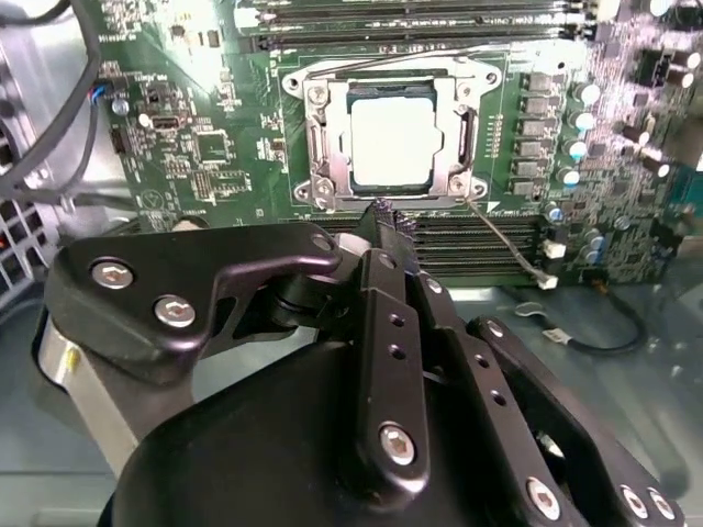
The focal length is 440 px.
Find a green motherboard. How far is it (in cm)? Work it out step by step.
Pixel: (257, 110)
Endpoints: (113, 142), (670, 142)
Size in the image = 670 - 113 = 557 px
Real size ≈ 28.1 cm
Depth = focal length · real size / size in the image = 440 · 28.1 / 557 = 22.2 cm
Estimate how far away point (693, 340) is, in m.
0.196
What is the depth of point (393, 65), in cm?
20.0
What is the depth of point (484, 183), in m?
0.230
